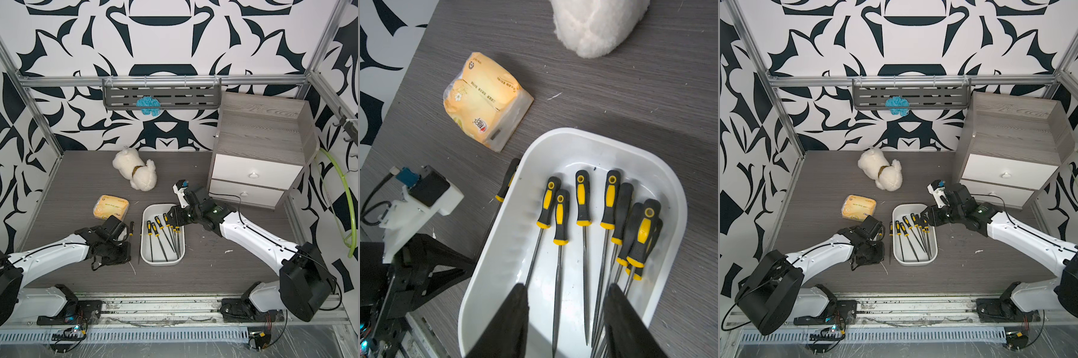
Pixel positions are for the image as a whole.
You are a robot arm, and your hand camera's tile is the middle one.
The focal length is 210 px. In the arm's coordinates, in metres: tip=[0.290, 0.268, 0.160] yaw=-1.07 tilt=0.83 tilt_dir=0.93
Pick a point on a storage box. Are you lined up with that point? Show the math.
Storage box: at (678, 218)
Going straight down, the gripper lands at: (570, 292)
Error right in the picture: about 0.051 m
Error up in the picture: about 0.036 m
Picture right, in the arm's axes = (cos(yaw), sin(yaw)) = (cos(-1.07), sin(-1.07)) = (0.480, -0.877)
Picture up, in the arm's axes = (-sin(yaw), cos(yaw)) = (0.877, 0.480)
Move = error right * picture right + error up * picture up = 0.051 * (0.480, -0.877) + 0.036 * (0.877, 0.480) = (0.056, -0.027) m
Goal = tip + move = (0.290, 0.268) + (0.056, -0.027) = (0.346, 0.241) m
Distance to move = sqrt(0.056^2 + (-0.027)^2) = 0.062 m
Lined up (within 0.02 m)? 0.062 >= 0.02, so no
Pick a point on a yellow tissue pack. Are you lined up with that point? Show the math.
Yellow tissue pack: at (483, 101)
Going straight down, the gripper lands at: (570, 292)
Error right in the picture: about -0.182 m
Error up in the picture: about 0.201 m
Picture right, in the arm's axes = (cos(yaw), sin(yaw)) = (cos(-1.07), sin(-1.07)) = (0.480, -0.877)
Picture up, in the arm's axes = (-sin(yaw), cos(yaw)) = (0.877, 0.480)
Move = error right * picture right + error up * picture up = -0.182 * (0.480, -0.877) + 0.201 * (0.877, 0.480) = (0.089, 0.256) m
Goal = tip + move = (0.290, 0.268) + (0.089, 0.256) = (0.379, 0.524) m
Distance to move = sqrt(0.089^2 + 0.256^2) = 0.271 m
Lined up (within 0.02 m)? 0.271 >= 0.02, so no
